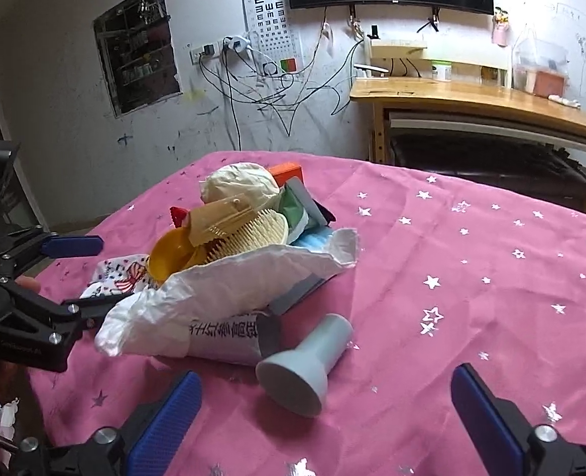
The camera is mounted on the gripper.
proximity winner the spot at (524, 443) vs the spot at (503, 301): the spot at (524, 443)
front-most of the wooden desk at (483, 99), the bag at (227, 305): the bag
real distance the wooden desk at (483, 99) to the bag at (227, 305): 104.9 cm
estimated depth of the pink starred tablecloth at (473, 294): 16.1 cm
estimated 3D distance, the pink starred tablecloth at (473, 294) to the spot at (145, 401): 20.1 cm
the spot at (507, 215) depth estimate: 22.4 cm
